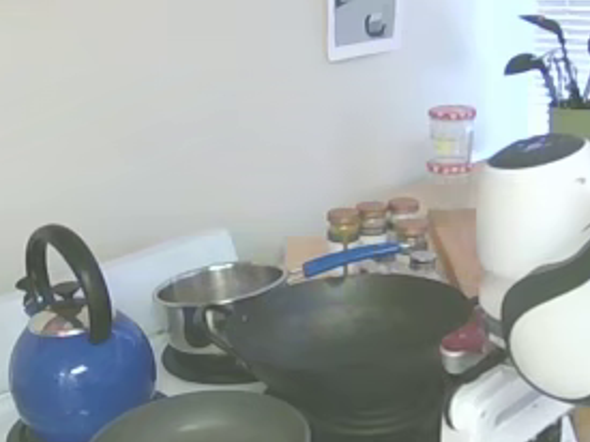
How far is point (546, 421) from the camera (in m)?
0.714
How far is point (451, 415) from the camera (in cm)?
66.1
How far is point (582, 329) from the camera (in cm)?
50.1
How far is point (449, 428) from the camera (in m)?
0.679
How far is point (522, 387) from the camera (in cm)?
67.6
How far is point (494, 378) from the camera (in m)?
0.671
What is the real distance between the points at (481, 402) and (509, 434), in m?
0.057
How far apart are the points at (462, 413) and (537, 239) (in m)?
0.150
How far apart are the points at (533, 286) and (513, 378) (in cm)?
16.3
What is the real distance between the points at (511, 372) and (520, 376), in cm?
0.7
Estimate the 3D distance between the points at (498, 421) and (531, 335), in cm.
17.0
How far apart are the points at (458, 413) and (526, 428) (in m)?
0.079
